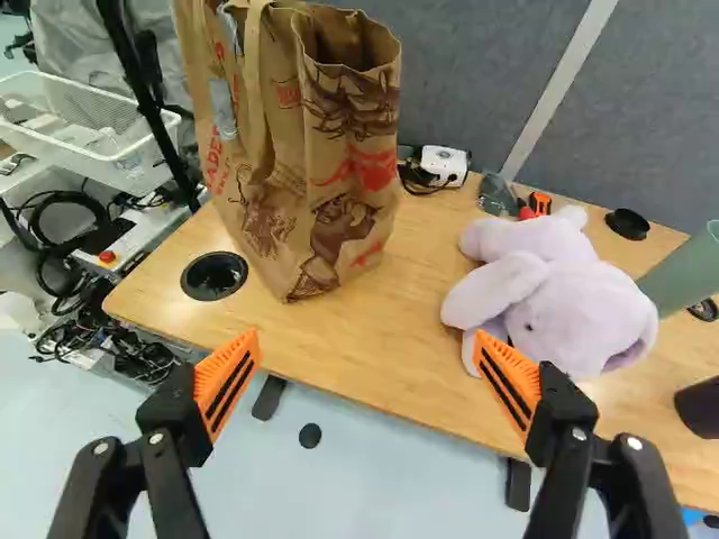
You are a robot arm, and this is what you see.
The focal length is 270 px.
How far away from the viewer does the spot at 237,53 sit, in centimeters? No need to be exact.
I'd estimate 26 centimeters.
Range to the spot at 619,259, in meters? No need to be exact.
0.54 meters, roughly.
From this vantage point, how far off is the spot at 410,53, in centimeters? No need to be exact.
Maybe 56 centimeters.
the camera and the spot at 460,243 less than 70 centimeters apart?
Yes
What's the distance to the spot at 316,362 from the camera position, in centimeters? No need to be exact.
Somewhere near 35 centimeters.
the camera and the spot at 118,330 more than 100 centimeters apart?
No
